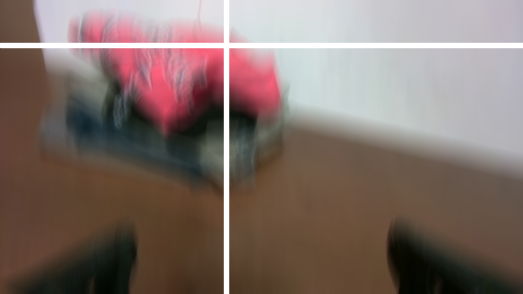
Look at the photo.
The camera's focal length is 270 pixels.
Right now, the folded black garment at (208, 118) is 27.0 cm from the gripper tips.
